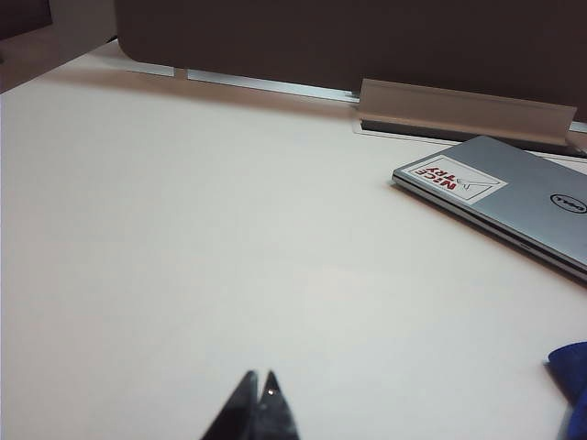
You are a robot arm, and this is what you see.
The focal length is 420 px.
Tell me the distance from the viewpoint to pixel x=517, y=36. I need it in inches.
26.2 inches.
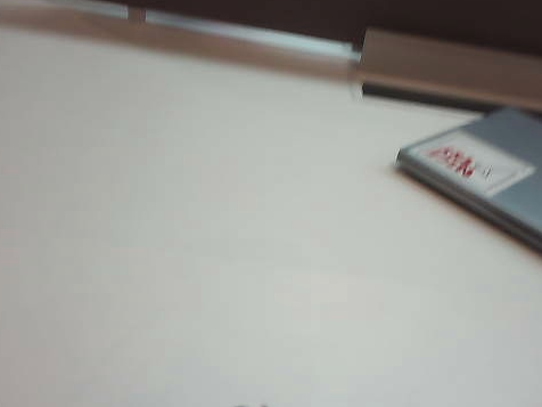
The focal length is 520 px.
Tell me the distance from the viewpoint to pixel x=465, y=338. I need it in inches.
12.6 inches.
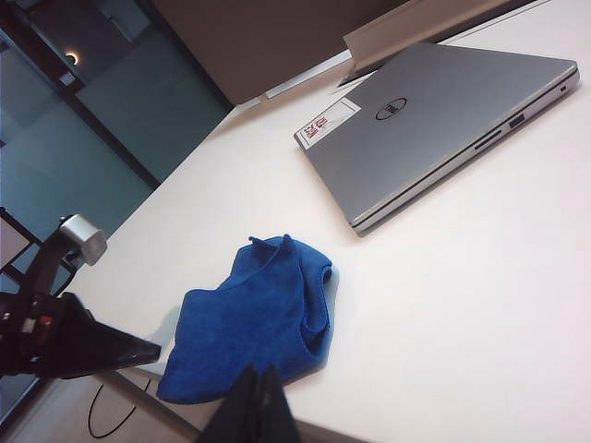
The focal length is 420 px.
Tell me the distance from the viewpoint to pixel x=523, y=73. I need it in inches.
14.7 inches.
